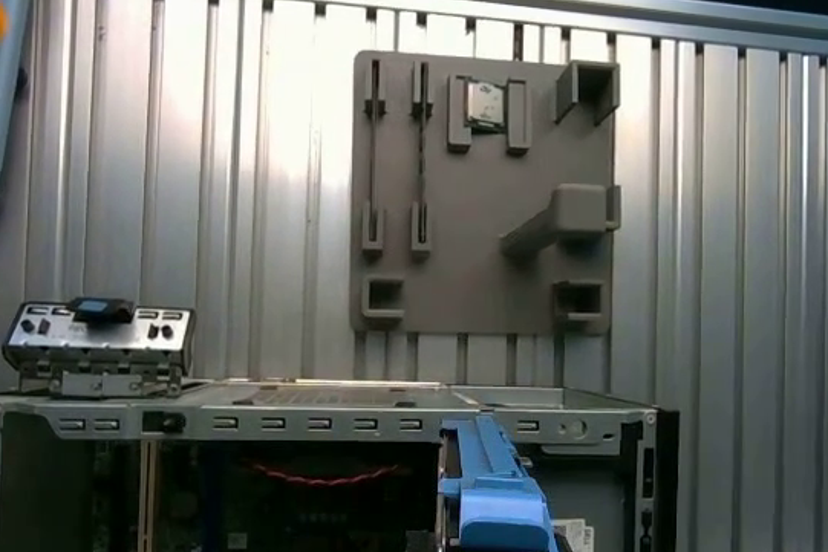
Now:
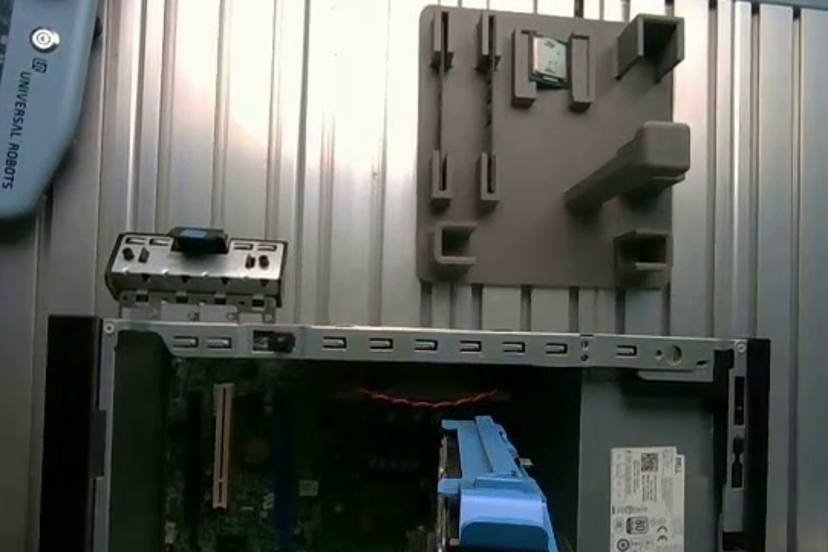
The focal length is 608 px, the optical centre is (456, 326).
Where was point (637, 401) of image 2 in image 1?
[545, 473]
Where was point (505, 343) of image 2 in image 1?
[402, 420]
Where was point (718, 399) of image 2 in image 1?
[627, 471]
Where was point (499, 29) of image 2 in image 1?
[432, 76]
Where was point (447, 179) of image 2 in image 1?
[378, 230]
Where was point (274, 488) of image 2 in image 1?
[202, 542]
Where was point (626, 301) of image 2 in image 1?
[566, 348]
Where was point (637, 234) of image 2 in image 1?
[571, 284]
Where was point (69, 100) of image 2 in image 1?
out of view
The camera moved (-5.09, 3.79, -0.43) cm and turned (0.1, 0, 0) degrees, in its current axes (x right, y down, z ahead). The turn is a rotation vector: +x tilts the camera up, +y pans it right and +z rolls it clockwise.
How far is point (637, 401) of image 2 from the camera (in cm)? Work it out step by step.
Same point in image 1: (545, 473)
Lens distortion: small
Without the rotation = (545, 473) rotated by (-0.1, 0, 0) degrees = (545, 474)
Parallax in x = 545 − 637 = -92 px
Pixels from centre = 545 − 456 = 89 px
Depth = (focal length × move right − pixels from centre × move ahead) / parallax = (608 × (-5.09) − 89 × (-0.43)) / (-92) = (-3094.72 − (-38.27)) / (-92) = -3056.45 / (-92) = 33.2 cm
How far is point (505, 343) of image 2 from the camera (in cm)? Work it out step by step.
Same point in image 1: (402, 420)
Lens distortion: small
Without the rotation = (402, 420) rotated by (-0.1, 0, 0) degrees = (402, 421)
Parallax in x = 402 − 505 = -103 px
Pixels from centre = 402 − 456 = -54 px
Depth = (focal length × move right − pixels from centre × move ahead) / parallax = (608 × (-5.09) − (-54) × (-0.43)) / (-103) = (-3094.72 − 23.22) / (-103) = -3117.94 / (-103) = 30.3 cm
